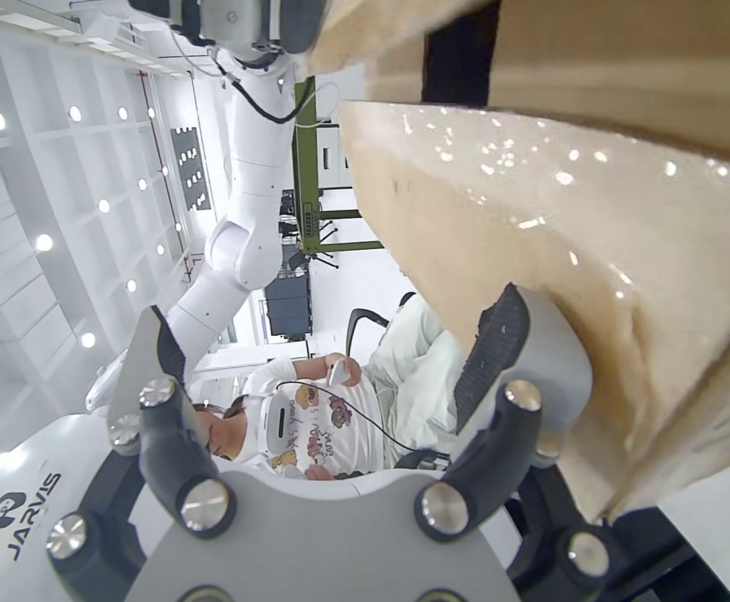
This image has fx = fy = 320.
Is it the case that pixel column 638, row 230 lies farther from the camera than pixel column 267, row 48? nope
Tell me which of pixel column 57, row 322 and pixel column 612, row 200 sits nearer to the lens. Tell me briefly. Going with pixel column 612, row 200.
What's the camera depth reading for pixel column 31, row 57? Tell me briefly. It's 3.26 m away.
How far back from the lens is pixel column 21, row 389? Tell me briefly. Around 3.42 m.
